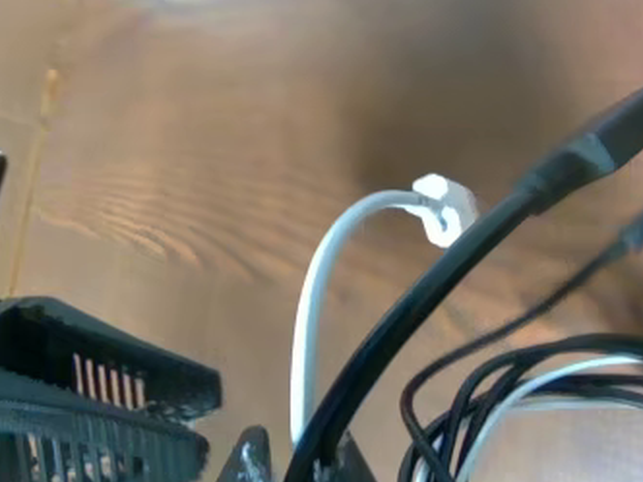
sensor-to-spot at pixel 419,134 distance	13.4 in.
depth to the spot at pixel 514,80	11.8 in.
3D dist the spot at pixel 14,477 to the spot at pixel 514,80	10.3 in.
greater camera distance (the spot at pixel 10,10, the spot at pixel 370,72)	The spot at pixel 10,10.
